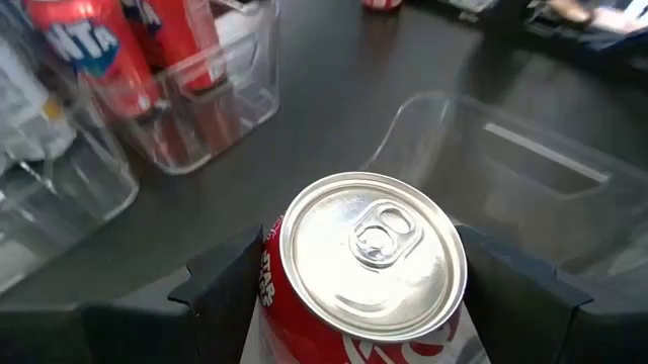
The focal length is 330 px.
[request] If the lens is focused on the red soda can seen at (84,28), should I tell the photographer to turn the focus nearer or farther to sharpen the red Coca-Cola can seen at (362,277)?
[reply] nearer
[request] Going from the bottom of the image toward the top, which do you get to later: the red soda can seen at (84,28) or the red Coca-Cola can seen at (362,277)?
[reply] the red soda can
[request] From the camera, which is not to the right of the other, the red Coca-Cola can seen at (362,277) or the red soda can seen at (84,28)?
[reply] the red soda can
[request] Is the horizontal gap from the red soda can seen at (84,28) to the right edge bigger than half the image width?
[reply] yes
